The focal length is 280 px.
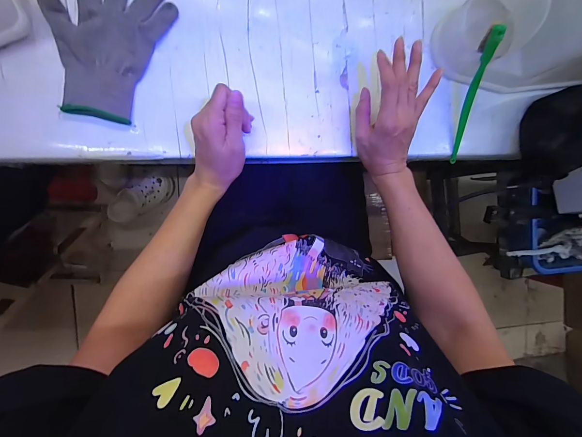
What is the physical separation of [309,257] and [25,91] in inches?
15.20

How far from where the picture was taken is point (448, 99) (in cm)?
41.6

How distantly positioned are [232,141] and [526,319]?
1.727 meters

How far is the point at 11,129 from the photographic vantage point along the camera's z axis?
0.333 meters

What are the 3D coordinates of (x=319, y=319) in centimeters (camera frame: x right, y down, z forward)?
(2.2, 7.7, 21.7)

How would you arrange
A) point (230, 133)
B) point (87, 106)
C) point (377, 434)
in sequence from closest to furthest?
point (377, 434)
point (230, 133)
point (87, 106)

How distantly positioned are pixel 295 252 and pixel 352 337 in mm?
151

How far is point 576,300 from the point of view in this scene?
0.936 m

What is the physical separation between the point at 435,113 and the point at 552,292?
144.1 centimetres

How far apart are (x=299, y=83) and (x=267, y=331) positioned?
31.7 centimetres

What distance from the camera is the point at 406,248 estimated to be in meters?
0.346

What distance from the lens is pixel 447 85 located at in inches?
16.37

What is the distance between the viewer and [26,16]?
30.7cm

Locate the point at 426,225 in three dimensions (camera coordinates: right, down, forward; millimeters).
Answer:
(168, 8, 350)

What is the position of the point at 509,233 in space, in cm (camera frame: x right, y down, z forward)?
(52.9, 3.7, 68.7)

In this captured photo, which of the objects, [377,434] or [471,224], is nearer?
[377,434]

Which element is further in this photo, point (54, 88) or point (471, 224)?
point (471, 224)

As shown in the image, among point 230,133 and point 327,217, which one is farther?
point 327,217

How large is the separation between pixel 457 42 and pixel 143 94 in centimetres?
40.7

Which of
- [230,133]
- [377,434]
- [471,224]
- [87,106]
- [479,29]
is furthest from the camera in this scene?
[471,224]

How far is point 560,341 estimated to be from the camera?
1.392 meters

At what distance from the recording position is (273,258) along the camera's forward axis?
328 millimetres

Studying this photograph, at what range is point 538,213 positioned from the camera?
1.962ft
